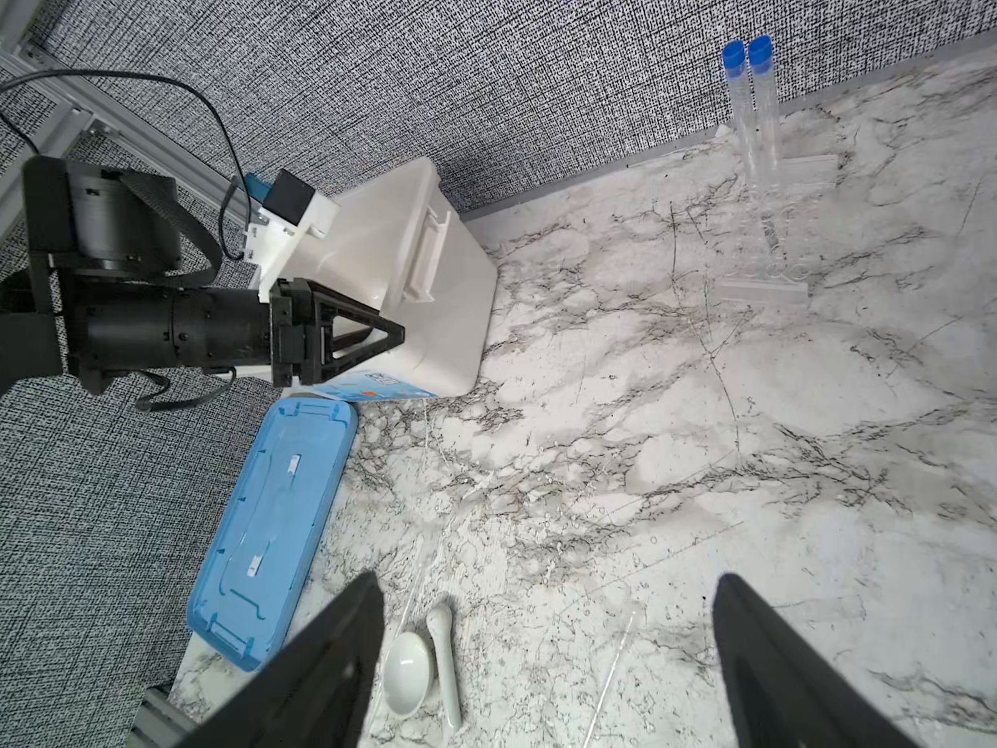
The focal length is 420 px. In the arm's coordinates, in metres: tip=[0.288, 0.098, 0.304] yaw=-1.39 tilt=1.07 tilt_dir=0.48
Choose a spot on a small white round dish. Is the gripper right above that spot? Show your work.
Small white round dish: at (406, 668)
Spot straight below the gripper: (726, 609)
Error right in the image ≈ -0.311 m
Error up in the image ≈ -0.042 m
Image right, in the arm's axes = (cos(yaw), sin(yaw)) = (cos(-1.39), sin(-1.39)) = (0.180, -0.984)
Image up, in the arm's axes = (-sin(yaw), cos(yaw)) = (0.984, 0.180)
Move = error right * image right + error up * image up = -0.311 * (0.180, -0.984) + (-0.042) * (0.984, 0.180) = (-0.097, 0.298) m
Goal = tip + move = (0.288, 0.098) + (-0.097, 0.298) = (0.191, 0.396) m
Distance to move = sqrt((-0.097)^2 + 0.298^2) = 0.313 m
Lined up (within 0.02 m)? 0.313 >= 0.02, so no
